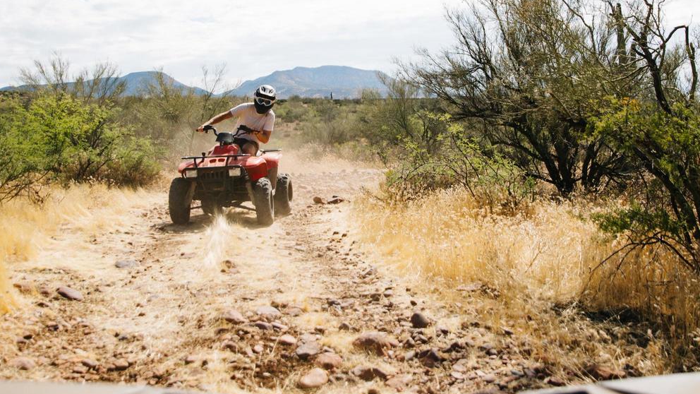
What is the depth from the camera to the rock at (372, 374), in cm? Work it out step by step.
Opposite edges: (350, 371), (389, 375)
Physical span across the view ≈ 26.0 cm
Span in pixels = √((389 − 350)² + (375 − 371)²) = 39 px
Focal length ≈ 530 px
Depth = focal length × physical span / span in pixels = 530 × 26.0 / 39 = 353.3 cm
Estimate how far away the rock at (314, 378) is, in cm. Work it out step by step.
Opposite edges: (300, 388), (326, 370)
Physical span across the view ≈ 20.0 cm
Span in pixels = √((326 − 300)² + (388 − 370)²) = 32 px
Depth = focal length × physical span / span in pixels = 530 × 20.0 / 32 = 331.2 cm
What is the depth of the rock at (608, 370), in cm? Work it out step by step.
Opposite edges: (585, 372), (625, 372)
Physical span across the view ≈ 25.6 cm
Span in pixels = 625 − 585 = 40 px
Depth = focal length × physical span / span in pixels = 530 × 25.6 / 40 = 339.2 cm
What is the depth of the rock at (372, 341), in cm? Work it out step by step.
Opposite edges: (357, 336), (395, 347)
Physical span across the view ≈ 28.8 cm
Span in pixels = √((395 − 357)² + (347 − 336)²) = 40 px
Depth = focal length × physical span / span in pixels = 530 × 28.8 / 40 = 381.6 cm
